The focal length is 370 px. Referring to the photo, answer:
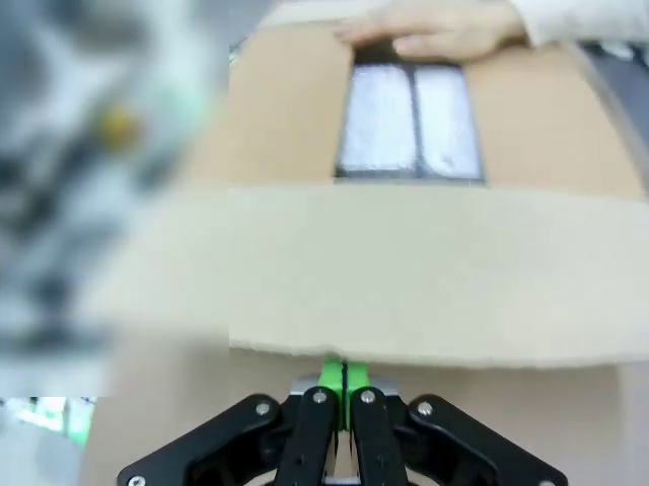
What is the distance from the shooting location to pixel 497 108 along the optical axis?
25.6 centimetres

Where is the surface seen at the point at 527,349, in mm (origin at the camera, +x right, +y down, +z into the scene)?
(85, 41, 135)

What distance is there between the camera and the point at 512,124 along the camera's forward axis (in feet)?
0.806

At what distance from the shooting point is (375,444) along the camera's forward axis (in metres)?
0.082

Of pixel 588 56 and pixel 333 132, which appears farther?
pixel 588 56

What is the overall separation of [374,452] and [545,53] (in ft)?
1.263

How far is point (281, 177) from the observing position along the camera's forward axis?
231 millimetres

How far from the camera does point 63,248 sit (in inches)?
22.41

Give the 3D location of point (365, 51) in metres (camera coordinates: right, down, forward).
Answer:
(0.040, -0.201, 0.328)

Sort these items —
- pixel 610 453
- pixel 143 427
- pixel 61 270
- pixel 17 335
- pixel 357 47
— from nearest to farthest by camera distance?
pixel 610 453
pixel 143 427
pixel 357 47
pixel 17 335
pixel 61 270

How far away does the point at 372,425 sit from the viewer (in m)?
0.089

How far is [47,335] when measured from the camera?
47.6cm

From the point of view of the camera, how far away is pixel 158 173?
63.2 cm

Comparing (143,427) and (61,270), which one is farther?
(61,270)

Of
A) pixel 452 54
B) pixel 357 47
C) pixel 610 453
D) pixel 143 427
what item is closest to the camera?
pixel 610 453

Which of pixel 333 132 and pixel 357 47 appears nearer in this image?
pixel 333 132

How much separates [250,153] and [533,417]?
282mm

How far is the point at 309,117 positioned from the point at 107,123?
69.1 centimetres

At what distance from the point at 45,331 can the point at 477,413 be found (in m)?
0.635

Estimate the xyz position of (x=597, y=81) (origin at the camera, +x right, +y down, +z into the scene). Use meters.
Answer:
(1.652, -1.036, 1.607)

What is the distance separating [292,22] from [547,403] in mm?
446

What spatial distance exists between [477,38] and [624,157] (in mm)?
167

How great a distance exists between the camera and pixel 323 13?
1.151ft
